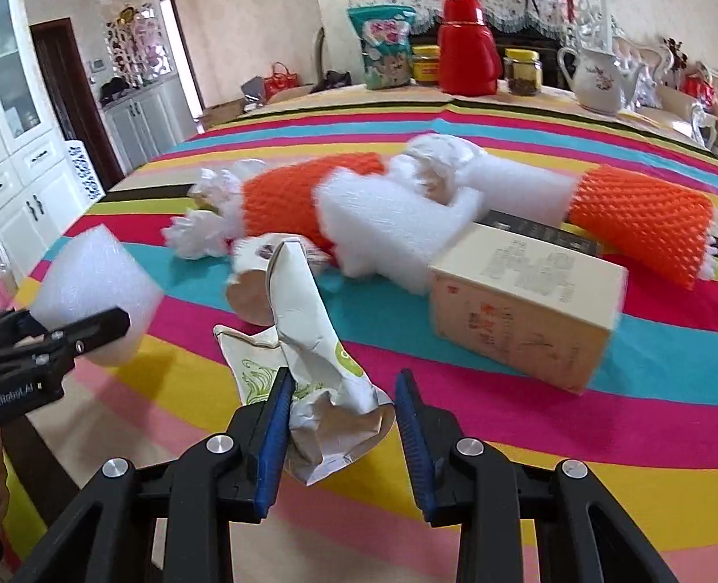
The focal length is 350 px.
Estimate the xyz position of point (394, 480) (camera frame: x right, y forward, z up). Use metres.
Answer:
(0.017, 0.144, -0.086)

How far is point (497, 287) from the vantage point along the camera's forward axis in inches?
6.14

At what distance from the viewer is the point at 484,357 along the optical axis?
18.7 centimetres

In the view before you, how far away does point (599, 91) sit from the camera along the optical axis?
0.51 meters

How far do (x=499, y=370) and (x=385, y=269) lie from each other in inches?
3.43

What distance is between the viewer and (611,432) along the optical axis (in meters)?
0.14

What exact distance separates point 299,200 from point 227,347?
0.14 metres

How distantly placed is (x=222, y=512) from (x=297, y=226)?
0.723 feet

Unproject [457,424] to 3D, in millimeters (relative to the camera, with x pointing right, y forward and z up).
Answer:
(27, 88, -36)

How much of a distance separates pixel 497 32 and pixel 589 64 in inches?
76.65

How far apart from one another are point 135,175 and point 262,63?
372.3 centimetres

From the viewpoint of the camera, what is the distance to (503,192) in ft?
0.83

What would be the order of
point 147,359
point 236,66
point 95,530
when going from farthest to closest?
point 236,66, point 147,359, point 95,530

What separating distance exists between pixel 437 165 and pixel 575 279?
0.491 ft

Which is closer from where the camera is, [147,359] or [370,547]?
[370,547]

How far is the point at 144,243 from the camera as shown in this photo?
36.2 cm

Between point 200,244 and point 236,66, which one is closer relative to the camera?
point 200,244

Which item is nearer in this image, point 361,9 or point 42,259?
point 42,259

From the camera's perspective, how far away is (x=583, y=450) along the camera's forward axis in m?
0.13

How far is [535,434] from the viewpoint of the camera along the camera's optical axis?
0.483ft

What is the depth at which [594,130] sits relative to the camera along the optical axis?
46.2 centimetres

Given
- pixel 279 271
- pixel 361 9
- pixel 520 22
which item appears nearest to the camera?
pixel 279 271

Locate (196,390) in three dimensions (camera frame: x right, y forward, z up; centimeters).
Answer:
(-10.0, 19.6, -6.2)
